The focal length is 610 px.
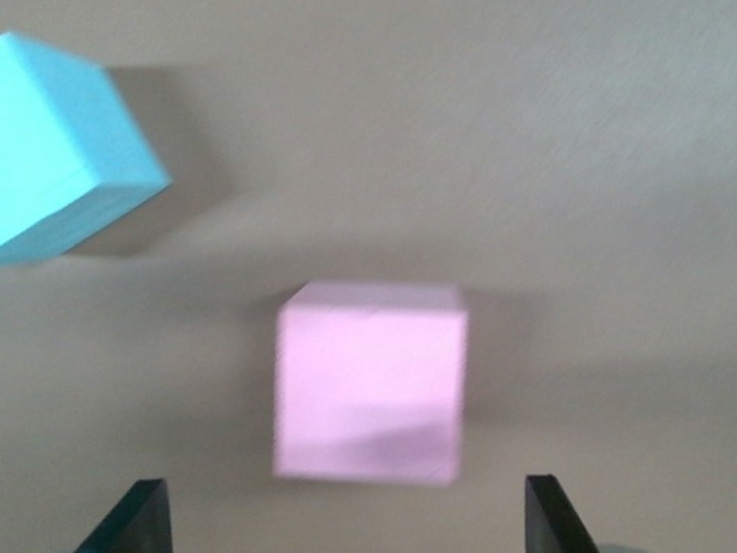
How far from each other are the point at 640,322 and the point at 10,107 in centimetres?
25.1

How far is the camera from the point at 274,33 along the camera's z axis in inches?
9.78

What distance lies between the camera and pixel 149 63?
255 millimetres

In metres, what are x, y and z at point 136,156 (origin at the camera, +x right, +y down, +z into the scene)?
(-0.093, -0.048, 0.244)

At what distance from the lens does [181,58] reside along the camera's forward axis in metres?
0.253

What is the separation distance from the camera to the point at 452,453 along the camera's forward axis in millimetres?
207

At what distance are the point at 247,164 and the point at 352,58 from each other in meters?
0.062

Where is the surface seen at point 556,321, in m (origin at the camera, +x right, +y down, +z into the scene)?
(0.080, 0.019, 0.255)

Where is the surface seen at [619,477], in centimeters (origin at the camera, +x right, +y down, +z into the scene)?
(11.0, 8.8, 26.2)

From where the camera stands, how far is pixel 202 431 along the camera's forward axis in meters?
0.277

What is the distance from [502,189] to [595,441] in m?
0.117

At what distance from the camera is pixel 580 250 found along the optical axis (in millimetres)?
250

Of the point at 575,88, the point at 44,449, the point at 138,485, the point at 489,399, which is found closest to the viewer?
the point at 138,485

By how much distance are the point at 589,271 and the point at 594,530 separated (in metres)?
0.117

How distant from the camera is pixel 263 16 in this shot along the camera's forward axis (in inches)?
9.75

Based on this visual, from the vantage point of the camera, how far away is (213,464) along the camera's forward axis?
27.9 centimetres

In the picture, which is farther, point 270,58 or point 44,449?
point 44,449

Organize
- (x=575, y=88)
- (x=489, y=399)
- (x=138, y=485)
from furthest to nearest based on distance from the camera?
(x=489, y=399), (x=575, y=88), (x=138, y=485)

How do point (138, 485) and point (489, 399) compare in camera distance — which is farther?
point (489, 399)

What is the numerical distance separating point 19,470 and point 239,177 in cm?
17.4

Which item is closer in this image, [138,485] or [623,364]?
[138,485]

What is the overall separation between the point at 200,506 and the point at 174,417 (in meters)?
0.044

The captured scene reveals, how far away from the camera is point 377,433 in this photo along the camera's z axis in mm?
208
